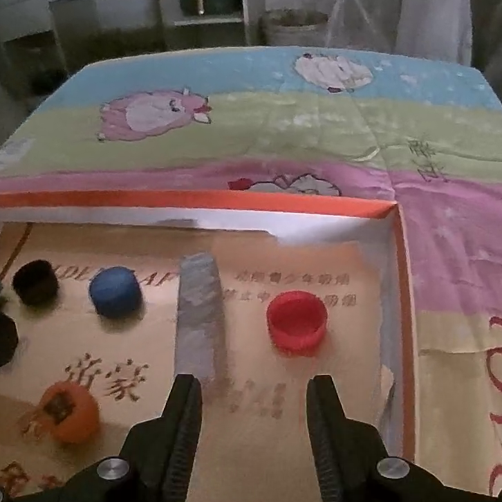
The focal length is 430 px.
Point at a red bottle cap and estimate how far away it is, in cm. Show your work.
Position in the image: (297, 316)
Edge pixels: (296, 290), (296, 354)
Size in pixels = 354 - 290 = 64 px
Actual size ≈ 3.3 cm
Distance from the camera = focal length × actual size / size in pixels = 430 × 3.3 / 64 = 22.2 cm
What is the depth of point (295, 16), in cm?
162.4
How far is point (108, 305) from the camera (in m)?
0.229
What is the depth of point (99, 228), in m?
0.283
